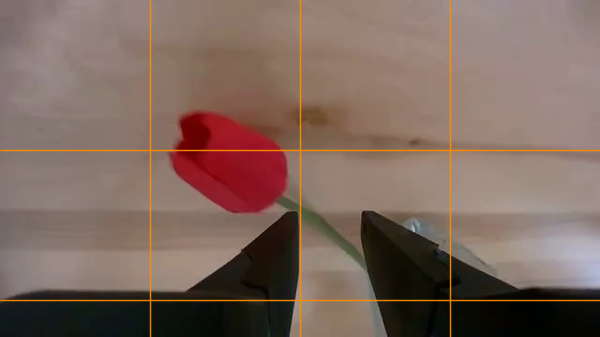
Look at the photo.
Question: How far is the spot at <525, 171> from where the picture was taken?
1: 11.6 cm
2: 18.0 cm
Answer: 2: 18.0 cm

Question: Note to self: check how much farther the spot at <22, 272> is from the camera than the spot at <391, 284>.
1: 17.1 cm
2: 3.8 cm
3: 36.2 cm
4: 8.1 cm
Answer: 4: 8.1 cm

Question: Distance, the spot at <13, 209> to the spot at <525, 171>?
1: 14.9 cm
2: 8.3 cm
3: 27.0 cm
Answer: 3: 27.0 cm

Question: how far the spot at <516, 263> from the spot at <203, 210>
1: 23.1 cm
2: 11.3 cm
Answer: 1: 23.1 cm

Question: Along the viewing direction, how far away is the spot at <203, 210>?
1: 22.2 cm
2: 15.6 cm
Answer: 2: 15.6 cm

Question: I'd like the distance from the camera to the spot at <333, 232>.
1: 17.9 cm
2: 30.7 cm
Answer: 1: 17.9 cm

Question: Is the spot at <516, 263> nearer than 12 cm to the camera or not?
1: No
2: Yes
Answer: 1: No

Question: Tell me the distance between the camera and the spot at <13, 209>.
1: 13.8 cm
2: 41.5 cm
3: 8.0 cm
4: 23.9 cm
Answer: 1: 13.8 cm

